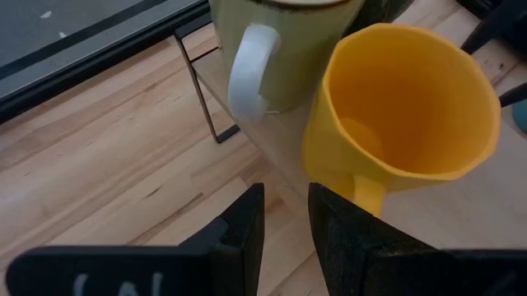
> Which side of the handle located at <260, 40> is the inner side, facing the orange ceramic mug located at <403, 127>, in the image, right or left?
right
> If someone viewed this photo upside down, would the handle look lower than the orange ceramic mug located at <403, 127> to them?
yes
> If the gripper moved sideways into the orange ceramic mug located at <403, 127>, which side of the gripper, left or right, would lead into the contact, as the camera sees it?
right
